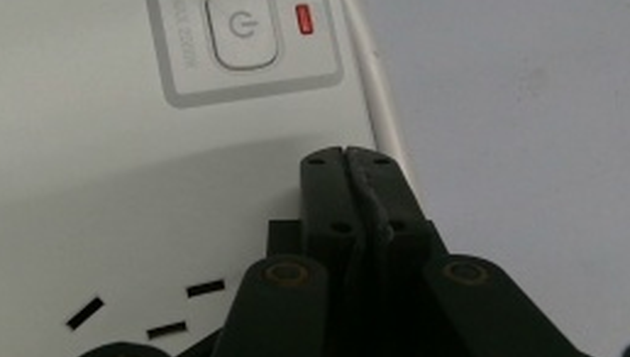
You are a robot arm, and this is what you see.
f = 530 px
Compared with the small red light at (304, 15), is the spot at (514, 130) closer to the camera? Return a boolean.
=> false
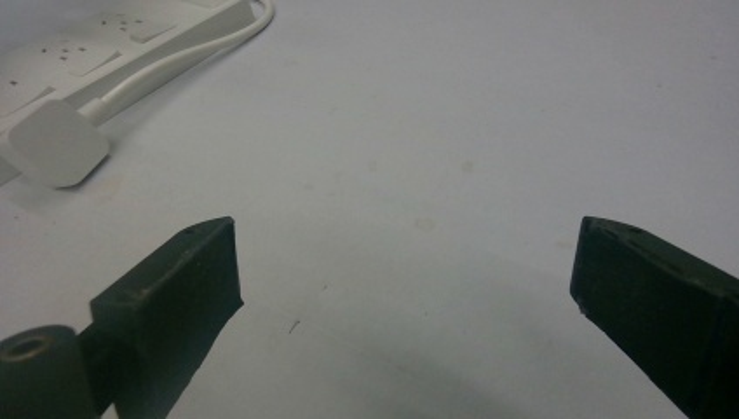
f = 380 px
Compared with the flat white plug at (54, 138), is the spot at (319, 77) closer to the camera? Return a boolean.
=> false
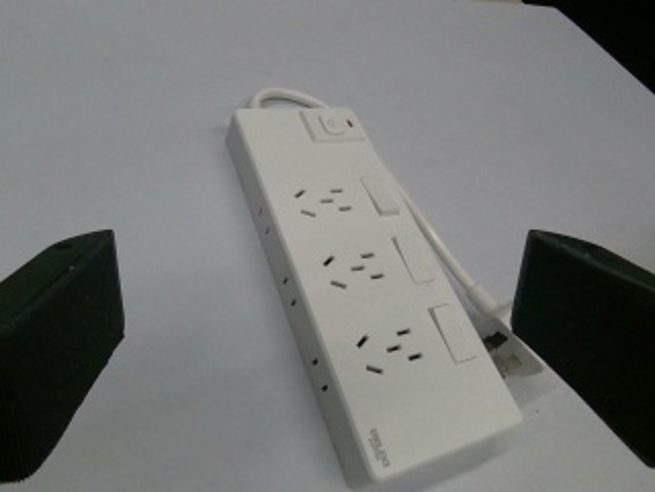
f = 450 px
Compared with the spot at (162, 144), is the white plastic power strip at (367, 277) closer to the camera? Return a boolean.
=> true
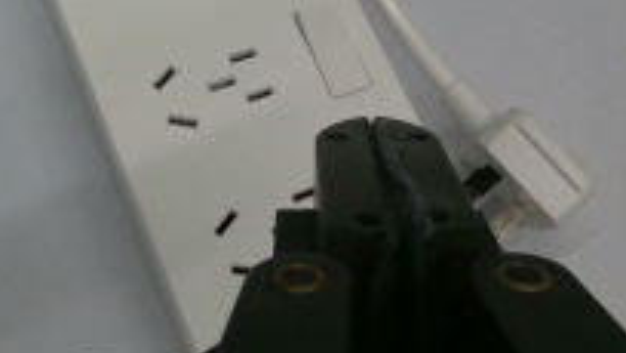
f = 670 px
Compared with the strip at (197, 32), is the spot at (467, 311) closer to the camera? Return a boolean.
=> true
